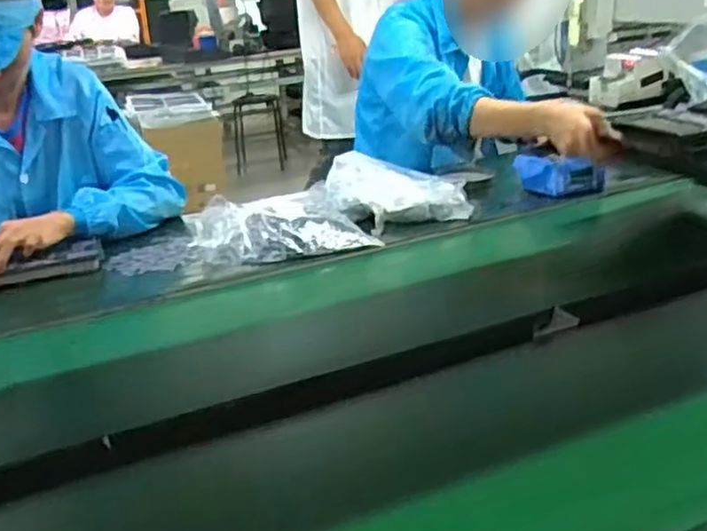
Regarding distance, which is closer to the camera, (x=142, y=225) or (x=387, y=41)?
(x=142, y=225)

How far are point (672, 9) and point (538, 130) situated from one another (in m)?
0.935

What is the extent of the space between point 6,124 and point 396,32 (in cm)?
76.4

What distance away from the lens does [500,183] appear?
1849 millimetres

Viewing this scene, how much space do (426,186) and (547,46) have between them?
4.275 ft

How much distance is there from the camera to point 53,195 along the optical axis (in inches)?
46.75

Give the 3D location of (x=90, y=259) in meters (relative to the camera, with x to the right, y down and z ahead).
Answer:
(-0.413, -0.009, 1.059)

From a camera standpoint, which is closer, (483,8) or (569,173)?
(569,173)

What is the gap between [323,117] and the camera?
91.48 inches

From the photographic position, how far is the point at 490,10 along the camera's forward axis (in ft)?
5.090

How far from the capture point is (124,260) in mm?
1073

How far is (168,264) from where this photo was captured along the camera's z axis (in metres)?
1.061

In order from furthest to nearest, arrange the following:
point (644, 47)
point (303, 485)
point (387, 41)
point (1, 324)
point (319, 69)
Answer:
point (319, 69)
point (644, 47)
point (387, 41)
point (303, 485)
point (1, 324)

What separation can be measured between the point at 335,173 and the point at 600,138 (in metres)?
0.424

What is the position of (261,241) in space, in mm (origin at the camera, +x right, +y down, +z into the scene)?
(-142, -37, 1057)

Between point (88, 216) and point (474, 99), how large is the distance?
27.24 inches

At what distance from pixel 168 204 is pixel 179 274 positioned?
0.680ft

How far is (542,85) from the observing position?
2246mm

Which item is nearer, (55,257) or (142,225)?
(55,257)

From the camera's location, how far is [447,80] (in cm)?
128.0

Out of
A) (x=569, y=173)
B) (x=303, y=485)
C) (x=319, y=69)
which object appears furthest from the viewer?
(x=319, y=69)

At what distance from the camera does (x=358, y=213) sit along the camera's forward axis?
46.52 inches

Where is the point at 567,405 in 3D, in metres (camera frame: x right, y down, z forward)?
(0.393, 0.261, 1.337)
